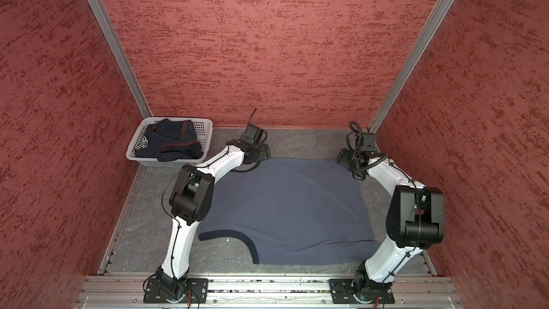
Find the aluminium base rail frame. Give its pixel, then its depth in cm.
(432, 291), 77.2 cm
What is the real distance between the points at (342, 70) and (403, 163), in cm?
50.2
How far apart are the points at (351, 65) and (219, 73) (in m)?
0.575
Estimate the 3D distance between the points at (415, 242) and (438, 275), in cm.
50.1
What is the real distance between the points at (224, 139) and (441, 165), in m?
0.915
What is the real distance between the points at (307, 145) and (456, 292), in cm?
75.8
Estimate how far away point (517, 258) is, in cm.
58.7
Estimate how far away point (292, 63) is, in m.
0.976
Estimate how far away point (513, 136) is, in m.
0.599
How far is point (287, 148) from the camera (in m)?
1.160
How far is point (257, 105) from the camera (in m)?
1.154
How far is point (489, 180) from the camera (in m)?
0.656
